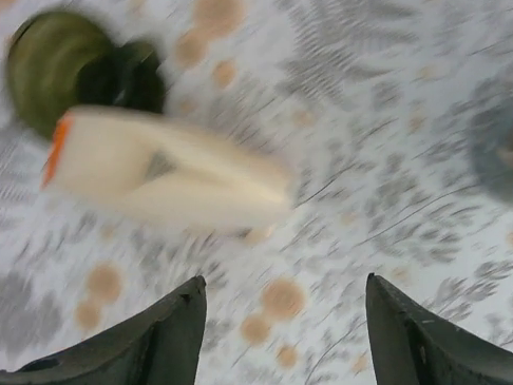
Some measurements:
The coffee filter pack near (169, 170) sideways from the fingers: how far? Probably 81 millimetres to the left.
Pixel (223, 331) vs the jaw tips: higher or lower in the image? Pixel (223, 331) is lower in the image.
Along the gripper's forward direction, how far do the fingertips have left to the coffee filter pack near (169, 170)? It's 135 millimetres.
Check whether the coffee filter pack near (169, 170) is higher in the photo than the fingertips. Yes.
